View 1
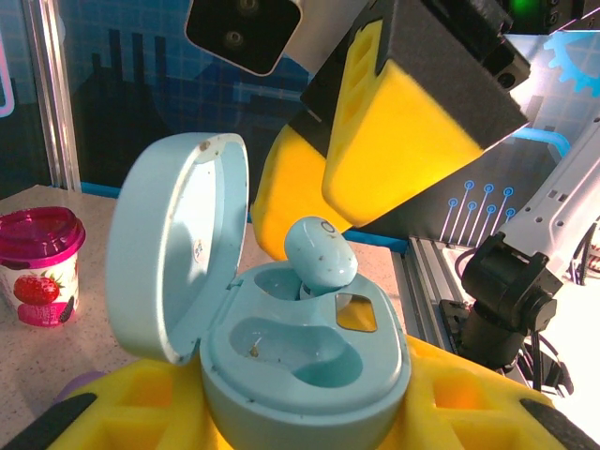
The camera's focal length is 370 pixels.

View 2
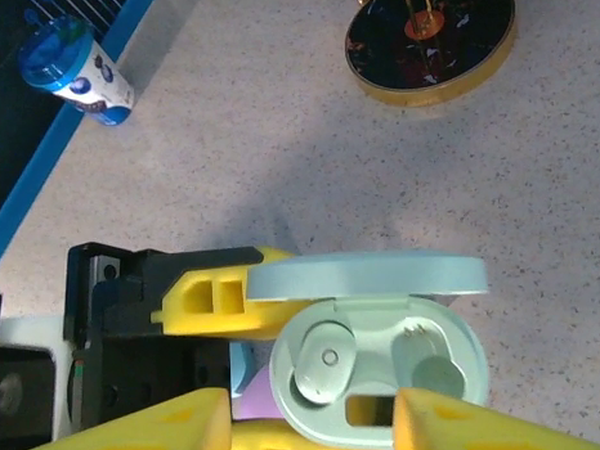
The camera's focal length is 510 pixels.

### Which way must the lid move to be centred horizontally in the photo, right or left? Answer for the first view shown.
right

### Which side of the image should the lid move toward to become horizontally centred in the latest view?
left

